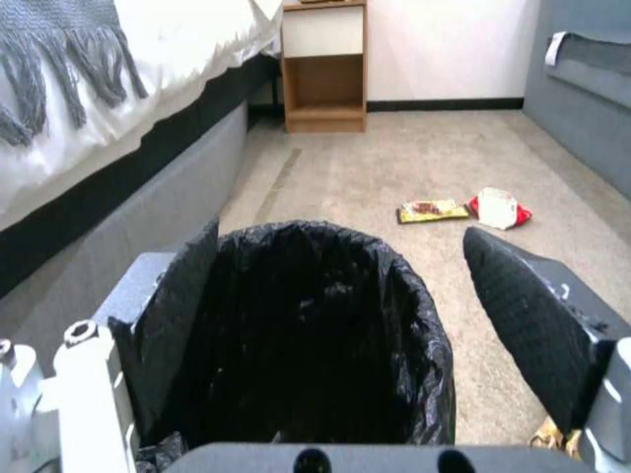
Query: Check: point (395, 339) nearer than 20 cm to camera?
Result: No.
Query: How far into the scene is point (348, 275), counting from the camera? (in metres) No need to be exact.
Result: 0.35
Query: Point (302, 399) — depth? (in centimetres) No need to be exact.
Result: 41
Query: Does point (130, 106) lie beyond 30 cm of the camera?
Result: Yes.
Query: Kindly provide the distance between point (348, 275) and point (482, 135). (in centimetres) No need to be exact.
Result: 136
